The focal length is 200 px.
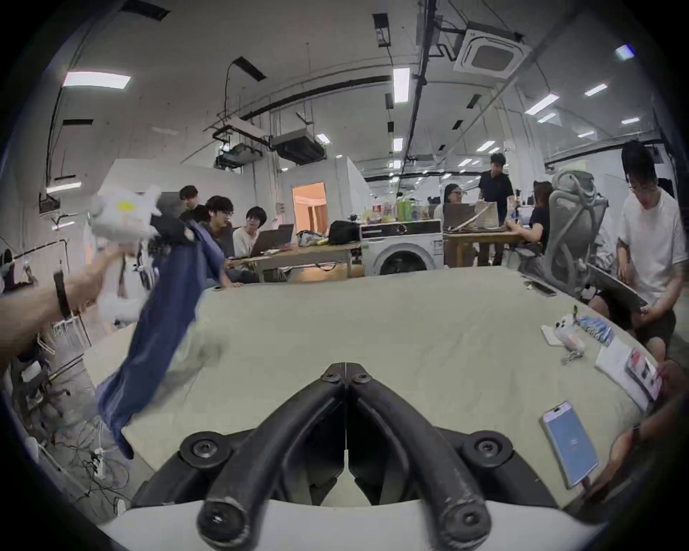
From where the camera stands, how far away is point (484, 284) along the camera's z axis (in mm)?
766

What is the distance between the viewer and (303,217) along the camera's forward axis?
6.518 meters

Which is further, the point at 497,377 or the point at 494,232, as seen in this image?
the point at 494,232

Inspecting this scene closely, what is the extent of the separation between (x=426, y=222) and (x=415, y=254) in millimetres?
243

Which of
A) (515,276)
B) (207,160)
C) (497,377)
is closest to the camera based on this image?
(497,377)

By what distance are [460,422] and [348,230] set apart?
130.2 centimetres

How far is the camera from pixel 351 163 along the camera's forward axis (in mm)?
6300

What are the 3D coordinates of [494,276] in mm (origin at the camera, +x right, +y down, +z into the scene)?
(753, 0, 846)

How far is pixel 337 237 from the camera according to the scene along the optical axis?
140.6 centimetres

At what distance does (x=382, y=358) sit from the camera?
0.426 m

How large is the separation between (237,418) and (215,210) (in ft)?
5.209

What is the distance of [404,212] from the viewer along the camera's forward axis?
1.338 meters

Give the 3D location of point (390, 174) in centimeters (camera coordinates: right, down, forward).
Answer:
(183.0, -404.1, 733.6)

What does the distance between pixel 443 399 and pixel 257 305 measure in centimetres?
80.9

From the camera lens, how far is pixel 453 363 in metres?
0.358

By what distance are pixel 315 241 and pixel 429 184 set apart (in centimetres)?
765.3

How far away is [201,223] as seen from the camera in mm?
1394

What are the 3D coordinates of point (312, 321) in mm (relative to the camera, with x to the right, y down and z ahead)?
(-106, 150, 656)

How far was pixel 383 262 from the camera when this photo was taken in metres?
1.445

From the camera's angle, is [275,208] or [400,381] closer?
[400,381]

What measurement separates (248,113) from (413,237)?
15.085 feet

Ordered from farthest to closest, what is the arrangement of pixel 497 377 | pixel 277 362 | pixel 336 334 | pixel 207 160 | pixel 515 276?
pixel 207 160
pixel 515 276
pixel 336 334
pixel 277 362
pixel 497 377
